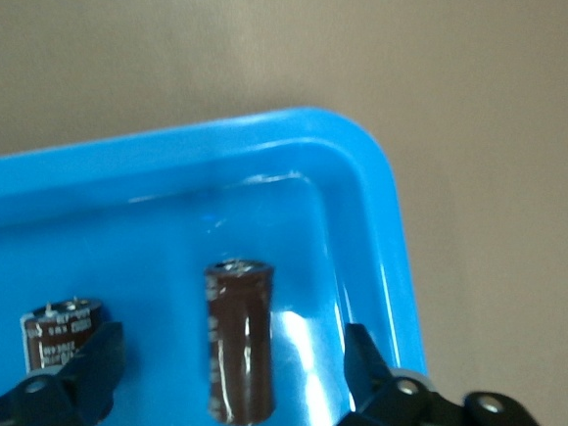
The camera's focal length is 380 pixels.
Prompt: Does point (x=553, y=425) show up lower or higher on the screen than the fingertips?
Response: Lower

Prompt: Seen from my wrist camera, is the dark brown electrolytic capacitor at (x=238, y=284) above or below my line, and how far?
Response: Up 33 millimeters

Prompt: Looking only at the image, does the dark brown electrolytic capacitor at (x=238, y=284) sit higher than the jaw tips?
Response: Yes

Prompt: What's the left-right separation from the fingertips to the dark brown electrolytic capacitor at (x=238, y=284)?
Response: Right 3 millimeters

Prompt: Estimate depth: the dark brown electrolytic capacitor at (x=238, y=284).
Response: 142 millimeters

